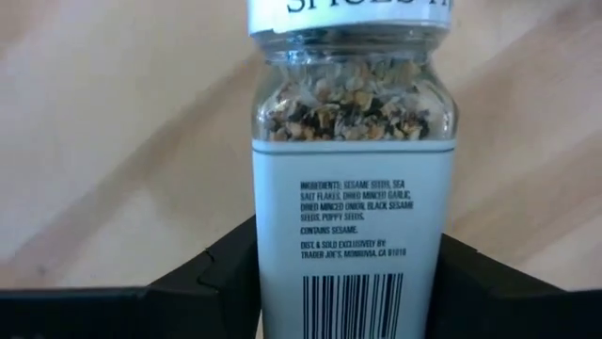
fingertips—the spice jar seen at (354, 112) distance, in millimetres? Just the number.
59

